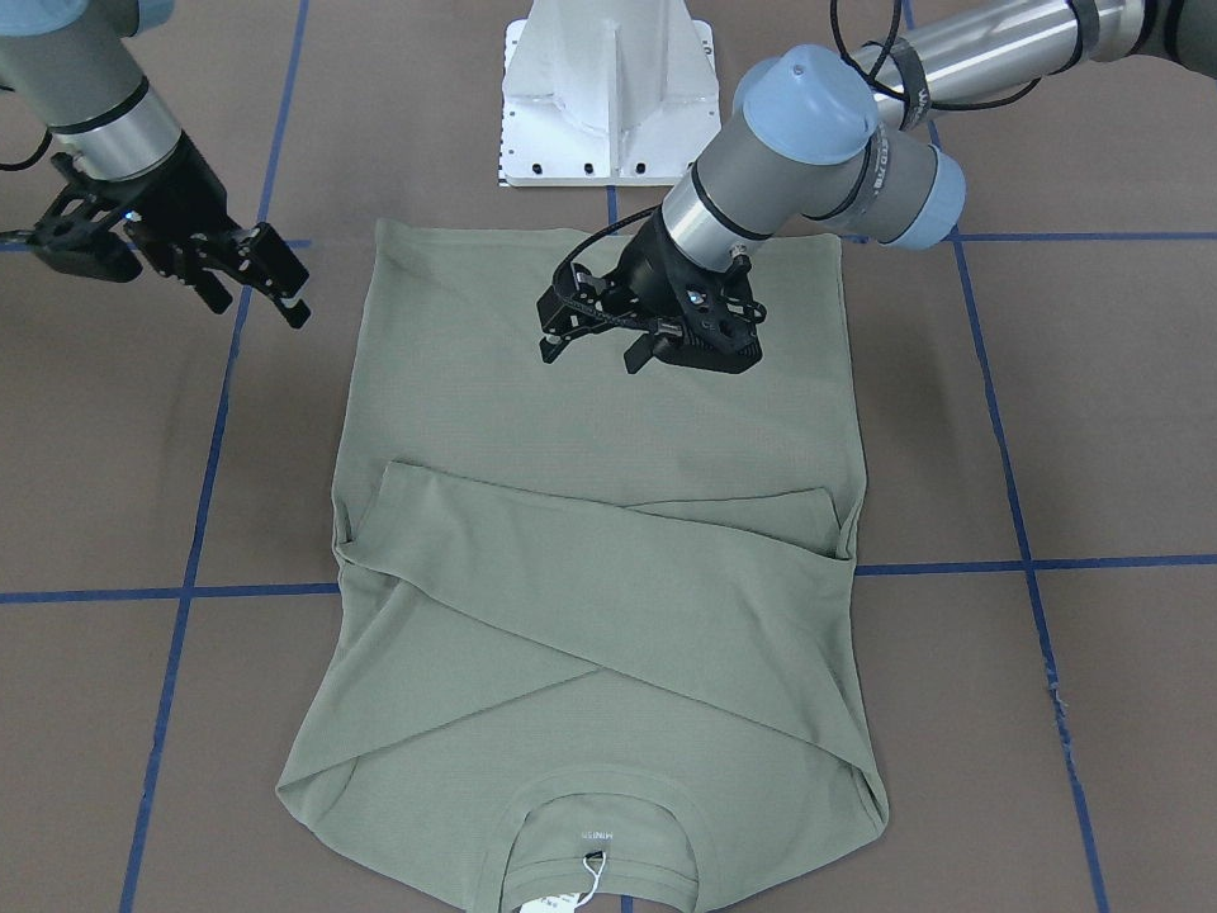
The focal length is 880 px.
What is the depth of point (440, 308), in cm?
94.9
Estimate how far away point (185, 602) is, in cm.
81.1
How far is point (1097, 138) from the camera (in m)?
1.108
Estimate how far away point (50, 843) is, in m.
0.722
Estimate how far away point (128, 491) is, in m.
0.848
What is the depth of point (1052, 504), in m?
0.885
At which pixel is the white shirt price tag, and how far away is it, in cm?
(557, 902), 71.4 cm
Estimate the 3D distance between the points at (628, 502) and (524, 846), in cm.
32.0
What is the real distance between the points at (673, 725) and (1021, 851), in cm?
31.3
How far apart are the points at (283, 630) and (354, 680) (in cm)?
9.0
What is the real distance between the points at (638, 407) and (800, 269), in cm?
25.4
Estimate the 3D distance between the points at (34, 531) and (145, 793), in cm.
28.0
